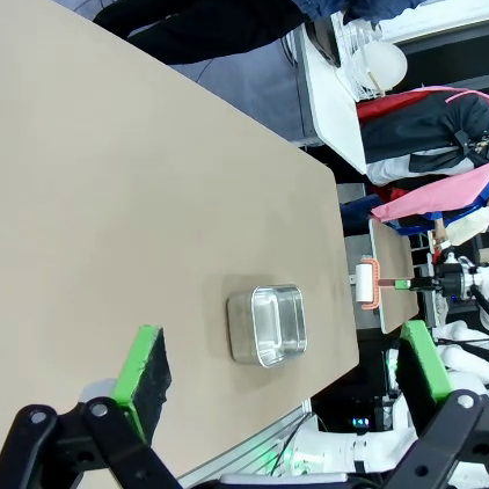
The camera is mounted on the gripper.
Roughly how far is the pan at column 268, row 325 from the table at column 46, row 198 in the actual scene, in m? That's roughly 0.409 m.
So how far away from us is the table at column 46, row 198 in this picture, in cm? I'd estimate 38.9 cm.
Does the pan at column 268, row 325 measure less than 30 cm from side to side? Yes.
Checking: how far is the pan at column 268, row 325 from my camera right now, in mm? Its depth is about 672 mm.
